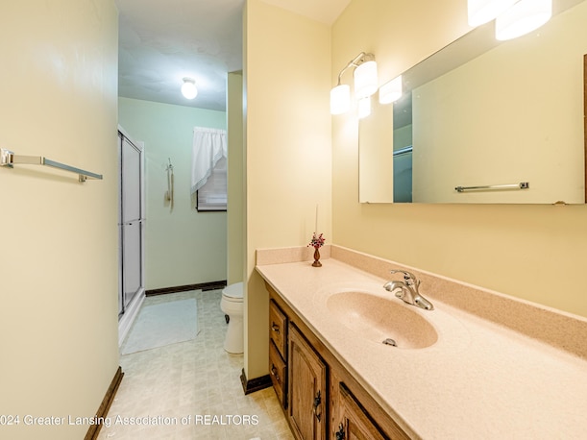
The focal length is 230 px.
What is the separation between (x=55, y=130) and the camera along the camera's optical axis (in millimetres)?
937

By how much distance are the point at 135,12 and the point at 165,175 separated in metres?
1.81

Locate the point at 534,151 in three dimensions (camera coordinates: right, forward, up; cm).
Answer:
(72, 68, 21)

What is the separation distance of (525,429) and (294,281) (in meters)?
0.89

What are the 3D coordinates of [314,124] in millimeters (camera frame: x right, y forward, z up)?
(149, 1613, 665)

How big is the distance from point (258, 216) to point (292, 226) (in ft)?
0.78

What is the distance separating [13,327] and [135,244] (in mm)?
2315

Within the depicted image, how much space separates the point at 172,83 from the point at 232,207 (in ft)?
5.09

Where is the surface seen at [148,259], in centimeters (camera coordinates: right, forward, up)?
(-187, 304, -52)

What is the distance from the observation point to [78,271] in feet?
3.64

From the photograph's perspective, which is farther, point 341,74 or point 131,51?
point 131,51

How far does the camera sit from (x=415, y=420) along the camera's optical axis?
1.36 feet

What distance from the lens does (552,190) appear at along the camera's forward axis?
2.10 ft

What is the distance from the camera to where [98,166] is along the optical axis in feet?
4.42

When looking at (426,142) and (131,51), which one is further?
(131,51)

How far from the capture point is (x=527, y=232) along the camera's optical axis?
2.29ft

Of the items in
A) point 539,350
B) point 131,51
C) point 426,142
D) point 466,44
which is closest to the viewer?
point 539,350

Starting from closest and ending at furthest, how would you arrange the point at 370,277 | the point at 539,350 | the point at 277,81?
1. the point at 539,350
2. the point at 370,277
3. the point at 277,81

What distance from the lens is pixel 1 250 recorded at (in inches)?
27.5

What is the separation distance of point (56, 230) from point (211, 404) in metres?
1.24

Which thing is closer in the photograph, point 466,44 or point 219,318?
point 466,44

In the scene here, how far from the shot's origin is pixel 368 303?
3.41 ft

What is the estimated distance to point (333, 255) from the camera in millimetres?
1635
